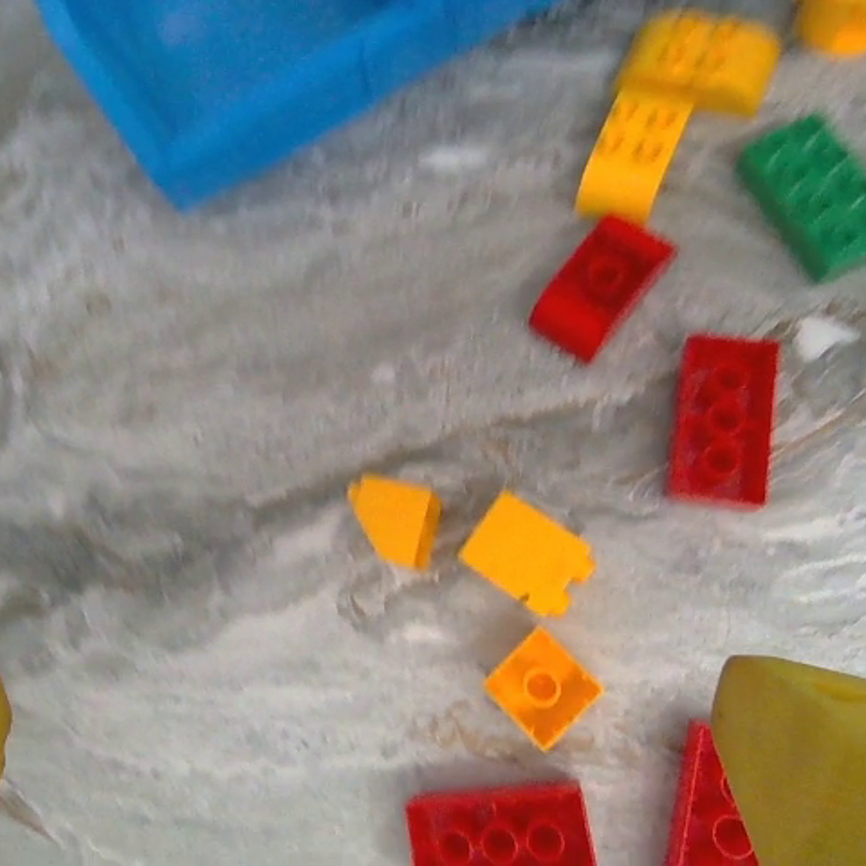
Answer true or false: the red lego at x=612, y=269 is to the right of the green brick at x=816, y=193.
False
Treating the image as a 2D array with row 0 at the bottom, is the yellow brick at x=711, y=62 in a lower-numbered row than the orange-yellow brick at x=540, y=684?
No
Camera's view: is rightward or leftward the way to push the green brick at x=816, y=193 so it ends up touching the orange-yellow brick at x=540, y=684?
Leftward
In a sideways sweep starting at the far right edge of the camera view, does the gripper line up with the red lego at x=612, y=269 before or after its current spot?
Before
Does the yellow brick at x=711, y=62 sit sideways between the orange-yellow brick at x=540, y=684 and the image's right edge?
Yes
